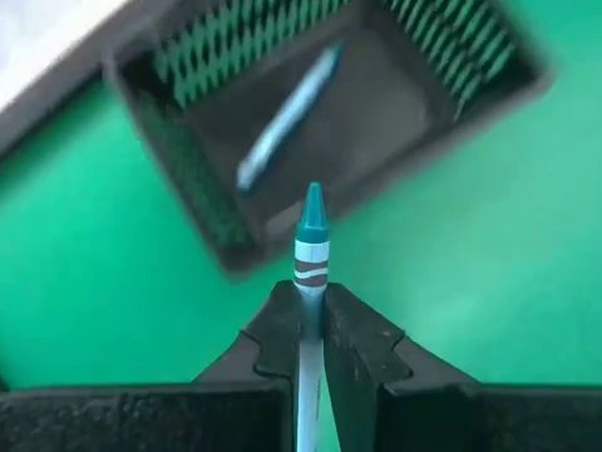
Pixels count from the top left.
camera-to-light blue crayon @ (290, 112) distance:
21.2 centimeters
pixel (50, 141) ↔ the light blue crayon @ (290, 112) distance:
13.8 centimeters
viewer distance to the teal crayon @ (307, 245):
9.4 centimeters
pixel (474, 39) or pixel (121, 119) nearer camera:
Pixel (474, 39)
pixel (517, 147) z-depth:
21.7 centimeters
pixel (287, 273) → the teal crayon @ (307, 245) length:
12.1 centimeters
pixel (50, 141) camera distance:
22.2 centimeters
